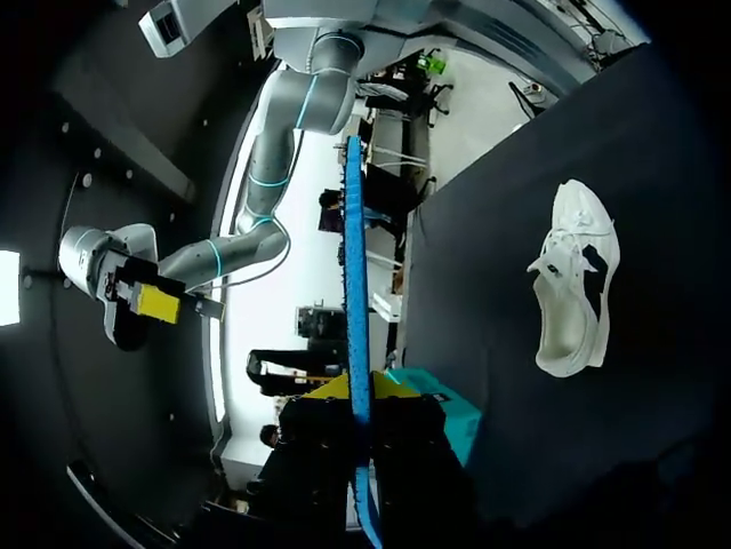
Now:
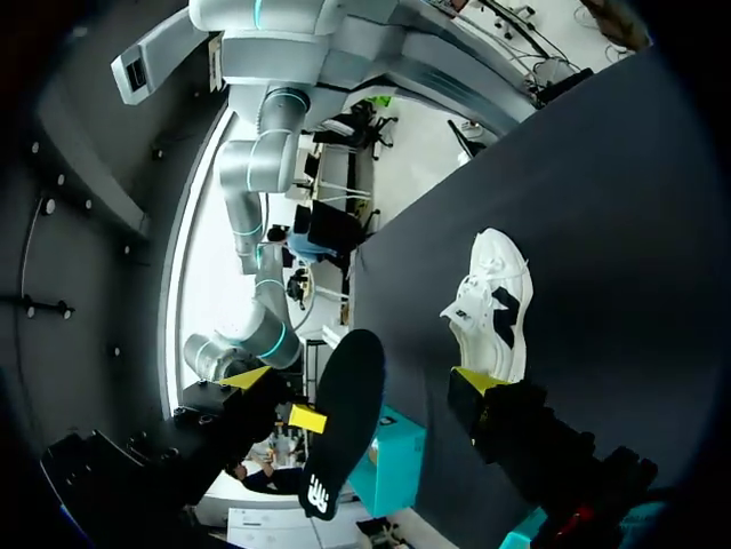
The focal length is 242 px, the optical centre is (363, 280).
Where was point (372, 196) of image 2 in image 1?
[428, 163]
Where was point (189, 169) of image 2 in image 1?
[236, 136]
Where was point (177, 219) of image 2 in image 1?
[225, 185]
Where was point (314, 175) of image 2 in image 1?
[368, 140]
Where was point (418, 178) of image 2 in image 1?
[473, 148]
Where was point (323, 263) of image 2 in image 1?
[376, 229]
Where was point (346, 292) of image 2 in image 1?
[400, 259]
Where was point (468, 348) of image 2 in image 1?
[553, 315]
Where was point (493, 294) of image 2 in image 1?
[583, 252]
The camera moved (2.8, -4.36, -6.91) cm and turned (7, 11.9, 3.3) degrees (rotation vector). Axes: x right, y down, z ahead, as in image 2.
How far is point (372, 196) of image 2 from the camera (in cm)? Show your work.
Same point in image 1: (428, 163)
Lens distortion: too large to triangulate
Estimated depth ≈ 308.6 cm
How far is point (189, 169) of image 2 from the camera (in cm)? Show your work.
Same point in image 1: (236, 136)
Lens distortion: too large to triangulate
Estimated depth ≈ 254.3 cm
